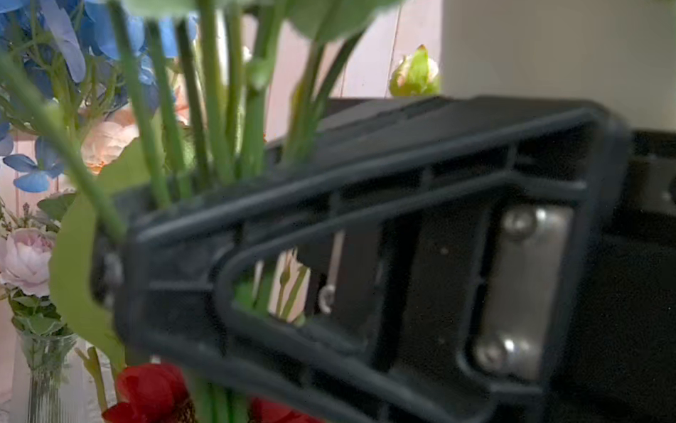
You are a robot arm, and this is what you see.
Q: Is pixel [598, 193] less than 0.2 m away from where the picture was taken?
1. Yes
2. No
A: 1
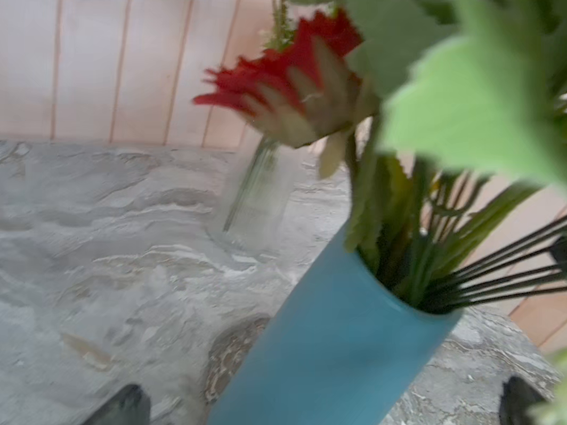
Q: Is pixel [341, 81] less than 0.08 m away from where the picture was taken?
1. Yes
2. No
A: 2
